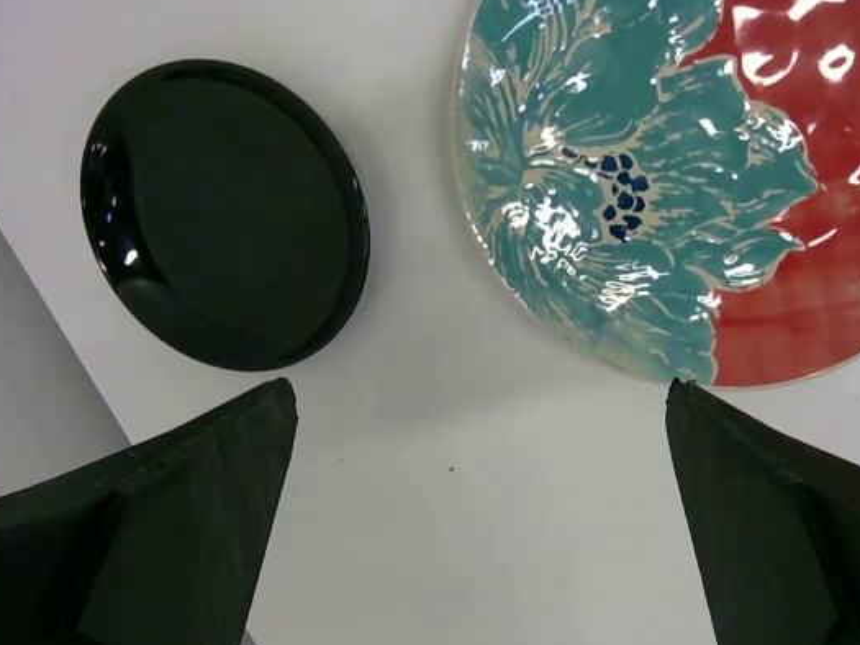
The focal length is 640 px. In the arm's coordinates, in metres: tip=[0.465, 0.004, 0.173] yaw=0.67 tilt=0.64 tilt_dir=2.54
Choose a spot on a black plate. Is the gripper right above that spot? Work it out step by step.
Black plate: pixel (226, 211)
Going straight down, the gripper lands at: (559, 273)
Gap right in the image ≈ -0.162 m
Gap up in the image ≈ 0.025 m
Image right, in the arm's axes = (cos(yaw), sin(yaw)) = (cos(0.67), sin(0.67)) = (0.784, 0.621)
Image up, in the arm's axes = (-sin(yaw), cos(yaw)) = (-0.621, 0.784)
Move = gap right × image right + gap up × image up = -0.162 × (0.784, 0.621) + 0.025 × (-0.621, 0.784) = (-0.143, -0.081) m
New position = tip + move = (0.465, 0.004) + (-0.143, -0.081) = (0.322, -0.077) m
Length of the move = √((-0.143)² + (-0.081)²) = 0.164 m
Lined up (within 0.02 m)? 0.164 ≥ 0.02, so no
